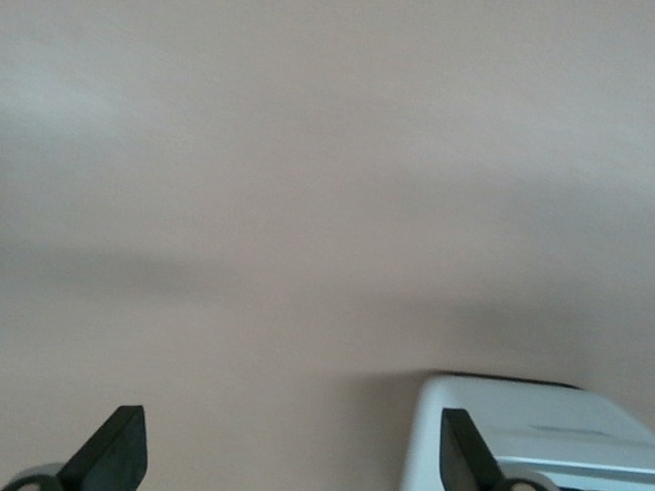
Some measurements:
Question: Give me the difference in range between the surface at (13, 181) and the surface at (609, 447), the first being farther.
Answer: 4.9 cm.

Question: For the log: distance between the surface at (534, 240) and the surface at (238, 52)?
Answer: 24.0 cm.

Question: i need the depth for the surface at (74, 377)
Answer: 36.0 cm.

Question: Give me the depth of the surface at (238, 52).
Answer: 32.2 cm.

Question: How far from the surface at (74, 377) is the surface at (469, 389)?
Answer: 28.3 cm.

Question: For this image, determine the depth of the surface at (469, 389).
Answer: 34.5 cm.

